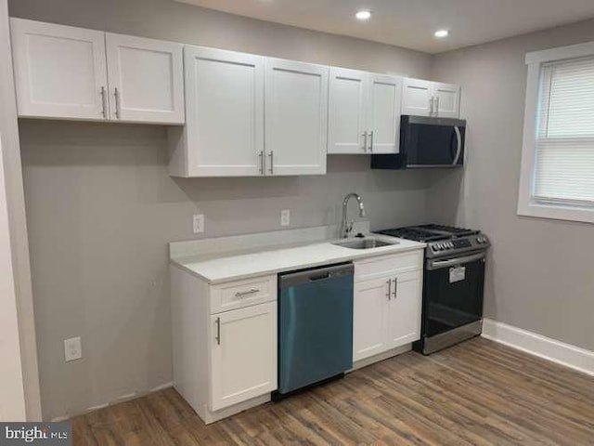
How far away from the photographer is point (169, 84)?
255 centimetres

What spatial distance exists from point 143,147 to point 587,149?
3144 millimetres

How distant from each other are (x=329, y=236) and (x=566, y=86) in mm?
2124

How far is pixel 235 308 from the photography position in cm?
261

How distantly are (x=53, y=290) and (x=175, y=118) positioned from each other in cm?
122

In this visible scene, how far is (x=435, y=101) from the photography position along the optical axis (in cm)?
385

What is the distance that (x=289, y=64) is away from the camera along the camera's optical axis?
117 inches

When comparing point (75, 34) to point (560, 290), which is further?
point (560, 290)

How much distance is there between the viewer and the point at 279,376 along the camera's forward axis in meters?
2.84

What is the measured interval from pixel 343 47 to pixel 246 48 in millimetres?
915

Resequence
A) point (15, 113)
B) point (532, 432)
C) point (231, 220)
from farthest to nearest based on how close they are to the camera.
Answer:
1. point (231, 220)
2. point (532, 432)
3. point (15, 113)

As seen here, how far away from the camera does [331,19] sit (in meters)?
3.18

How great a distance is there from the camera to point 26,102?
2.15 metres

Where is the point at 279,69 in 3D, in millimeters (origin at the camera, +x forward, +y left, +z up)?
(2936, 112, 1005)

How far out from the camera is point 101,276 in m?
2.75

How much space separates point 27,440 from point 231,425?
1055mm

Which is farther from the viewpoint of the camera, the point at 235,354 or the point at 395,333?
the point at 395,333

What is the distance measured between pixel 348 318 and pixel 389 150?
1381 millimetres

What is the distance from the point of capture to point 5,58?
6.72ft

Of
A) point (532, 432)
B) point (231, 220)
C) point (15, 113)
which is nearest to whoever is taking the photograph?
point (15, 113)

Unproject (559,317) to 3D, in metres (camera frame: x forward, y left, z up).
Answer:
(3.51, -2.05, -0.74)

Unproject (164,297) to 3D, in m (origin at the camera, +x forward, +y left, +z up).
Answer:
(2.99, 0.88, -0.50)

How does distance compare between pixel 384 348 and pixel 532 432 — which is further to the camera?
pixel 384 348
